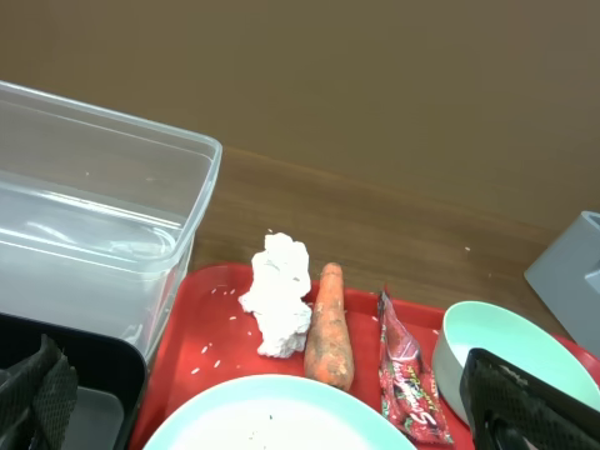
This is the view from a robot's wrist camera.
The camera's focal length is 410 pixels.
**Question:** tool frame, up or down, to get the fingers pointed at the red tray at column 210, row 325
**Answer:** down

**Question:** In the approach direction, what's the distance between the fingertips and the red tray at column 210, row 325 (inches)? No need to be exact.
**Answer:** 7 inches

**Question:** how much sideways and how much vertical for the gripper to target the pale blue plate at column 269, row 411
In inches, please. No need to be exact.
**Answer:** right: 0 inches, then down: 6 inches

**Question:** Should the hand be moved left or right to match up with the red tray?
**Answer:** left

